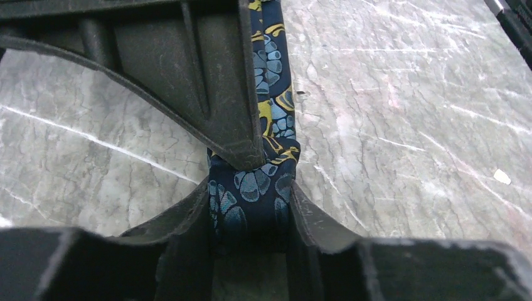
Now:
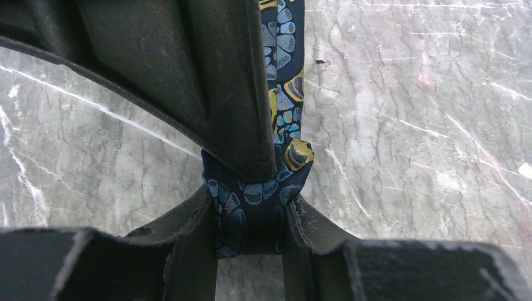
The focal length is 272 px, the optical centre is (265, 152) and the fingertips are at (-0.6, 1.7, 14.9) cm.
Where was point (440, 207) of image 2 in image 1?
[433, 215]
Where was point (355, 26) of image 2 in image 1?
[327, 65]
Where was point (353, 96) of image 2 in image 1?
[334, 119]
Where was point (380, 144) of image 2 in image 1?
[365, 159]
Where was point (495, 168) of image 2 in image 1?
[474, 176]
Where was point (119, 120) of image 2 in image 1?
[107, 148]
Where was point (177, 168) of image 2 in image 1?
[167, 191]
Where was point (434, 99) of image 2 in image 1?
[406, 119]
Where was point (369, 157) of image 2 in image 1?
[356, 171]
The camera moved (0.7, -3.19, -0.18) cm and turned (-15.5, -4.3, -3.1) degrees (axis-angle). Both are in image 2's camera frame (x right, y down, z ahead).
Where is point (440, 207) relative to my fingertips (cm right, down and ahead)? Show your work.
Same point in image 1: (433, 215)
Lens distortion: small
With the camera's turn undone = (433, 215) rotated by (15.5, 4.3, 3.1) degrees = (455, 151)
Shift in y = 151 - 207 = -56 px
Pixels from centre = 151 - 152 = -1 px
Depth = (focal length × move down - pixels from centre × move ahead) / shift = (272 × (-3.19) - (-1) × (-0.18)) / (-56) = (-867.68 - 0.18) / (-56) = -867.86 / (-56) = 15.5 cm
Right of the camera = (x - centre x) × depth / focal length = (440 - 265) × 15.5 / 272 = 10.0 cm
Down from the camera = (y - centre y) × depth / focal length = (207 - 152) × 15.5 / 272 = 3.1 cm
Offset = (right, down, depth) - fingertips = (10.0, 3.1, 15.5) - (-0.6, 1.7, 14.9) = (10.6, 1.4, 0.6) cm
Between the fingers? no
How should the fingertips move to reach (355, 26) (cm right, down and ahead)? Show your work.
Same point in image 1: (327, 65)
Lens distortion: small
With the camera's turn undone = (327, 65) rotated by (15.5, 4.3, 3.1) degrees = (367, -25)
Shift in y = -25 - 26 = -51 px
Pixels from centre = -25 - 152 = -177 px
Depth = (focal length × move down - pixels from centre × move ahead) / shift = (272 × (-3.19) - (-177) × (-0.18)) / (-51) = (-867.68 - 31.86) / (-51) = -899.54 / (-51) = 17.6 cm
Right of the camera = (x - centre x) × depth / focal length = (355 - 265) × 17.6 / 272 = 5.8 cm
Down from the camera = (y - centre y) × depth / focal length = (26 - 152) × 17.6 / 272 = -8.2 cm
Offset = (right, down, depth) - fingertips = (5.8, -8.2, 17.6) - (-0.6, 1.7, 14.9) = (6.4, -9.9, 2.7) cm
Between the fingers? no
